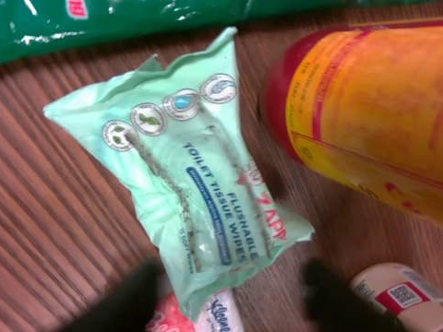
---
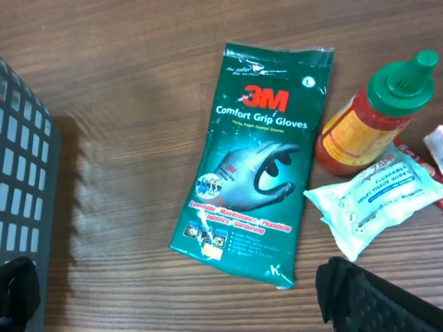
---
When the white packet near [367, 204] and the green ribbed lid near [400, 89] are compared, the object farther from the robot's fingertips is the white packet.
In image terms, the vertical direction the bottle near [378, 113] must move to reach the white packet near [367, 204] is down.
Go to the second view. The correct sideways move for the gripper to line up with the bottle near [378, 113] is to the right.
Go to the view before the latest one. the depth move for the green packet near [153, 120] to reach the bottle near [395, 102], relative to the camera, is closer
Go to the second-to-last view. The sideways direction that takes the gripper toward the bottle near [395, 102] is right.
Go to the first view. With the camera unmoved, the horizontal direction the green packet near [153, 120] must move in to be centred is right.
